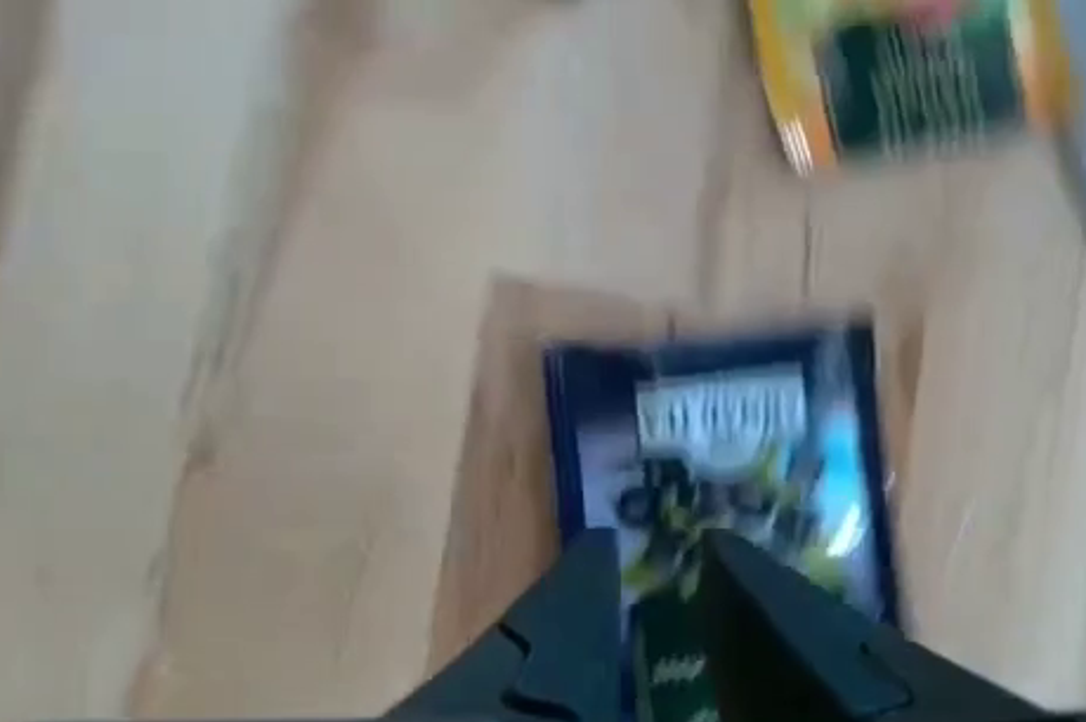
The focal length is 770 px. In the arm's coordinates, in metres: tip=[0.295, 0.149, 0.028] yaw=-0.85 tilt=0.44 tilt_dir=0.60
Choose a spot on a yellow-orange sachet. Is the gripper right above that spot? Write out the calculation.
Yellow-orange sachet: pixel (907, 69)
Going straight down, the gripper lands at: (644, 540)
Error right in the image ≈ 0.053 m
Error up in the image ≈ 0.093 m
Image right, in the arm's axes = (cos(yaw), sin(yaw)) = (cos(-0.85), sin(-0.85)) = (0.660, -0.751)
Image up, in the arm's axes = (-sin(yaw), cos(yaw)) = (0.751, 0.660)
Move = error right × image right + error up × image up = 0.053 × (0.660, -0.751) + 0.093 × (0.751, 0.660) = (0.105, 0.022) m
Target = tip + move = (0.295, 0.149) + (0.105, 0.022) = (0.400, 0.171) m
Length of the move = √(0.105² + 0.022²) = 0.107 m
Lined up (within 0.02 m)? 0.107 ≥ 0.02, so no
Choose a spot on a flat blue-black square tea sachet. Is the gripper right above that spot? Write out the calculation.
Flat blue-black square tea sachet: pixel (718, 510)
Going straight down, the gripper lands at: (644, 540)
Error right in the image ≈ 0.014 m
Error up in the image ≈ 0.005 m
Image right, in the arm's axes = (cos(yaw), sin(yaw)) = (cos(-0.85), sin(-0.85)) = (0.660, -0.751)
Image up, in the arm's axes = (-sin(yaw), cos(yaw)) = (0.751, 0.660)
Move = error right × image right + error up × image up = 0.014 × (0.660, -0.751) + 0.005 × (0.751, 0.660) = (0.013, -0.007) m
Target = tip + move = (0.295, 0.149) + (0.013, -0.007) = (0.308, 0.142) m
Length of the move = √(0.013² + (-0.007)²) = 0.015 m
Lined up (within 0.02 m)? 0.015 < 0.02, so yes
